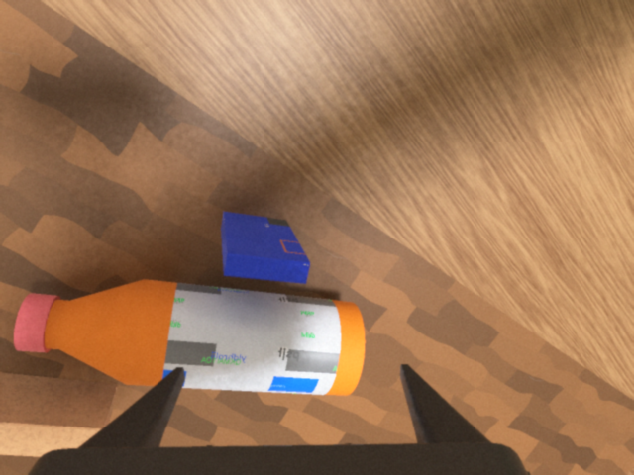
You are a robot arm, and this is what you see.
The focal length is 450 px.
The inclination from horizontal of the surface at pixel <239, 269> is 0°.
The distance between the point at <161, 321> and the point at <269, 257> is 0.071 m.
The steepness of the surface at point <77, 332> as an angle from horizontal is 31°.
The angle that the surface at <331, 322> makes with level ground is 58°.
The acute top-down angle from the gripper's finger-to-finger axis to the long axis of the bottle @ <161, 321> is 13°.
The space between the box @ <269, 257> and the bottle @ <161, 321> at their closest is 0.029 m.
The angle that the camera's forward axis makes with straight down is 22°.
